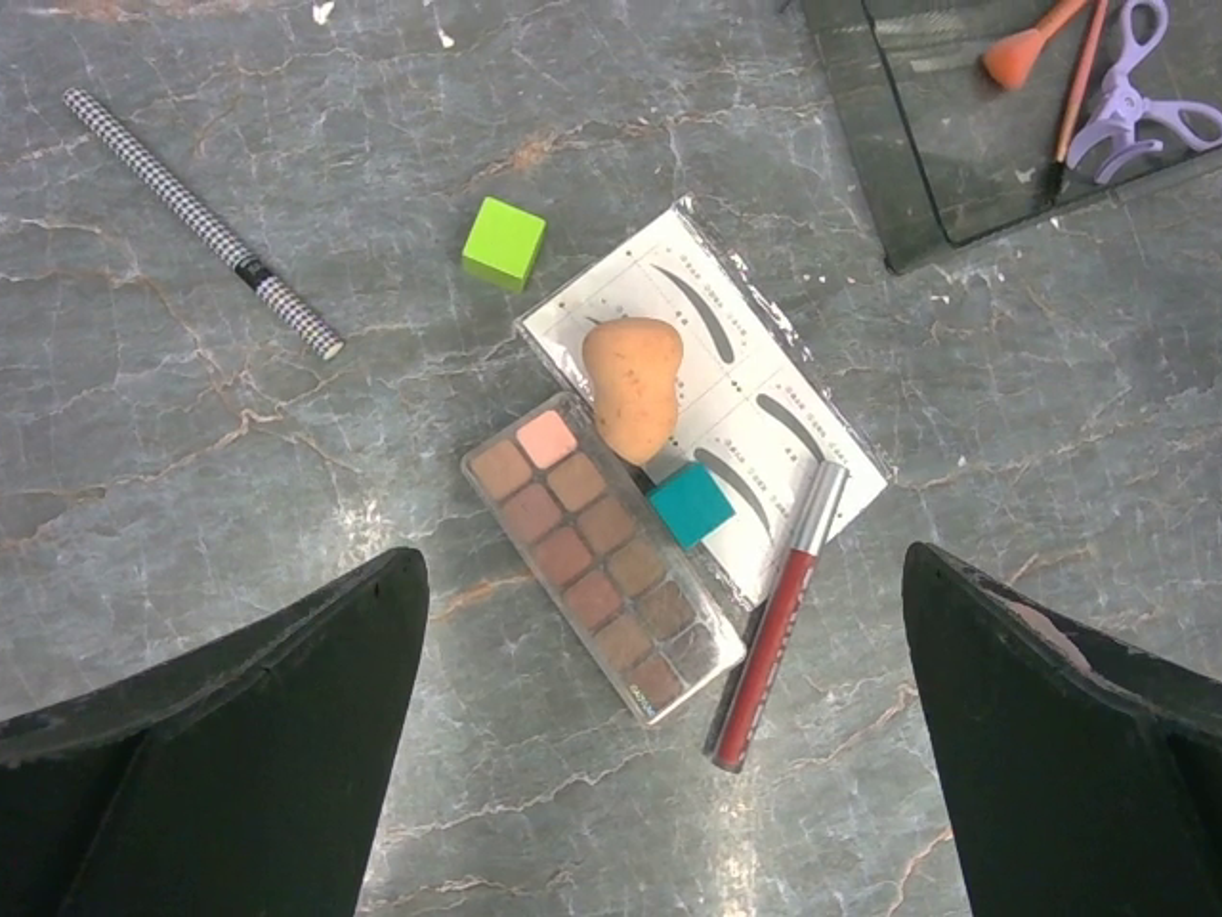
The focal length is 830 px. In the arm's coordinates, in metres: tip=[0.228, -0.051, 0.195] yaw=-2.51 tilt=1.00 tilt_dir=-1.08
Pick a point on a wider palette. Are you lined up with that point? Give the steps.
Wider palette: at (554, 486)
Where the gripper would land if it went straight down: (569, 556)
Gap right in the image ≈ -0.005 m
Gap up in the image ≈ 0.027 m
Image right, in the arm's axes = (cos(yaw), sin(yaw)) = (cos(-2.51), sin(-2.51)) = (-0.807, -0.590)
Image up, in the arm's axes = (-sin(yaw), cos(yaw)) = (0.590, -0.807)
Move = gap right · image right + gap up · image up = -0.005 · (-0.807, -0.590) + 0.027 · (0.590, -0.807) = (0.020, -0.019) m
New position = tip + move = (0.228, -0.051) + (0.020, -0.019) = (0.248, -0.070) m
Length of the move = √(0.020² + (-0.019)²) = 0.028 m
Lined up (within 0.02 m)? 0.028 ≥ 0.02, so no
